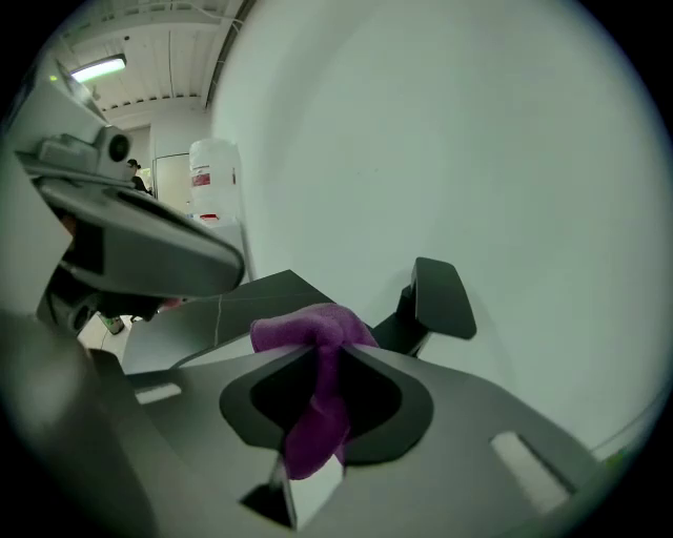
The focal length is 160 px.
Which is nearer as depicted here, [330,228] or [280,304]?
[330,228]

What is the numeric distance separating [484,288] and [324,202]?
11.41 inches

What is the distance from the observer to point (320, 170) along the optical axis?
28.0cm

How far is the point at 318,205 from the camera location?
12.33 inches

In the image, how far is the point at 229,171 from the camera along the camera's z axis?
0.742 m

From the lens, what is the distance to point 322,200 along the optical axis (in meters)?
0.299

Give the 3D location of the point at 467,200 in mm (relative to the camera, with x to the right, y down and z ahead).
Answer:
(140, -71, 135)

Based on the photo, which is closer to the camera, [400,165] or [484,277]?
[484,277]

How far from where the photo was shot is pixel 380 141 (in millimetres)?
181

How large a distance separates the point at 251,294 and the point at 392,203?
0.372 meters

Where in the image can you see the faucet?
(436, 298)

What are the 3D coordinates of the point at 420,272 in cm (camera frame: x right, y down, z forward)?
(7.5, 0.6, 13.4)

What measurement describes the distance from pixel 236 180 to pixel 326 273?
0.890 m

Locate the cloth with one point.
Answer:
(311, 328)

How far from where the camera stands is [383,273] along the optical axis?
246 mm

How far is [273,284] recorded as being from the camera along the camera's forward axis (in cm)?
41.5

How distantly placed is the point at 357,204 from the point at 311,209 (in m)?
0.125

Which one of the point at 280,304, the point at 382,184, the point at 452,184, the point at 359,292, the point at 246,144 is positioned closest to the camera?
the point at 452,184

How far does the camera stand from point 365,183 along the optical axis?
0.723 ft
